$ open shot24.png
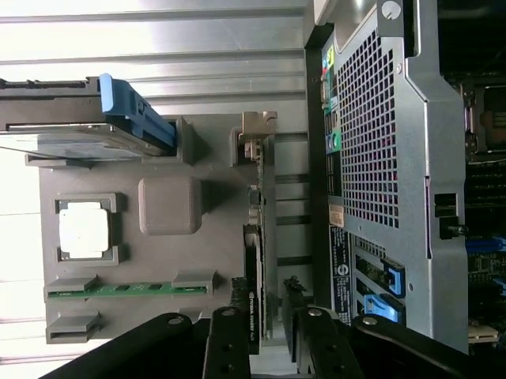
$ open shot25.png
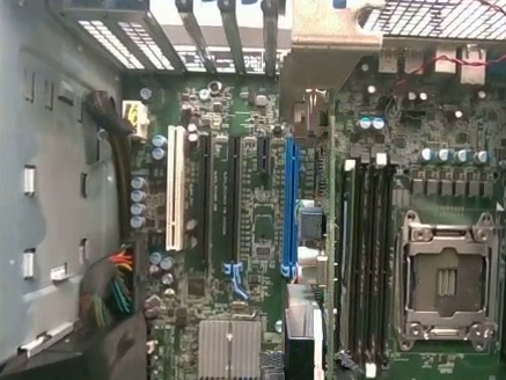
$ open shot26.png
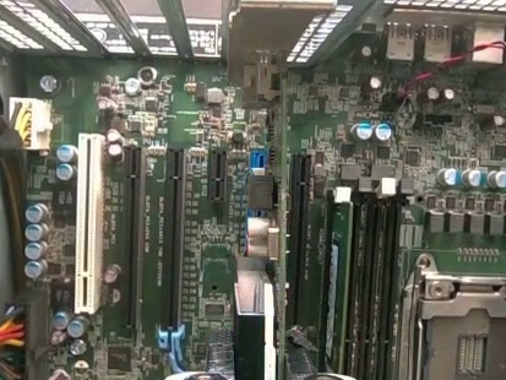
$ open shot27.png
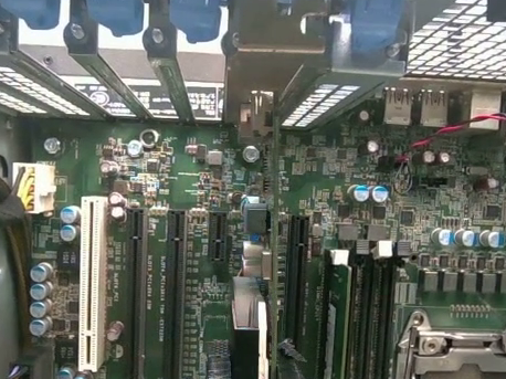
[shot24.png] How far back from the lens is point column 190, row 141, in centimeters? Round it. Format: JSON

{"value_cm": 28}

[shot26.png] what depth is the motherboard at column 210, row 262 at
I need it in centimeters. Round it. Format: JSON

{"value_cm": 24}

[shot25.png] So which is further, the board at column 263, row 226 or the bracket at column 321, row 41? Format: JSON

{"value": "board"}

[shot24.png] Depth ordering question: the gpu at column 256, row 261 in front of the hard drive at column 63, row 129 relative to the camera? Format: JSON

{"value": false}

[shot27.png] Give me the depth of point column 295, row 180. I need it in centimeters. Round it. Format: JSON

{"value_cm": 23}

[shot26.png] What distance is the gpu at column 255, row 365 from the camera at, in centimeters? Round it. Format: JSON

{"value_cm": 12}

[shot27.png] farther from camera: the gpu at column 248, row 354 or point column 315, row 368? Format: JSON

{"value": "point column 315, row 368"}

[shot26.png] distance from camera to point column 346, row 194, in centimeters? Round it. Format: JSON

{"value_cm": 23}

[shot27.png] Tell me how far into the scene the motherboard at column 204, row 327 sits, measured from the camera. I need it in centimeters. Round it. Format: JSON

{"value_cm": 22}

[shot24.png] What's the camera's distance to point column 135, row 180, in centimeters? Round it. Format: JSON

{"value_cm": 29}

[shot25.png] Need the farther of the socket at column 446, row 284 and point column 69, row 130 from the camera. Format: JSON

{"value": "socket at column 446, row 284"}

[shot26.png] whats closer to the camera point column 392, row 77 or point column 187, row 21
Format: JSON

{"value": "point column 187, row 21"}

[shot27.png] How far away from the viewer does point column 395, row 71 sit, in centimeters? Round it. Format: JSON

{"value_cm": 12}

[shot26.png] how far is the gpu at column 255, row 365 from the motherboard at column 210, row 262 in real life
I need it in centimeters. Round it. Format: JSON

{"value_cm": 12}

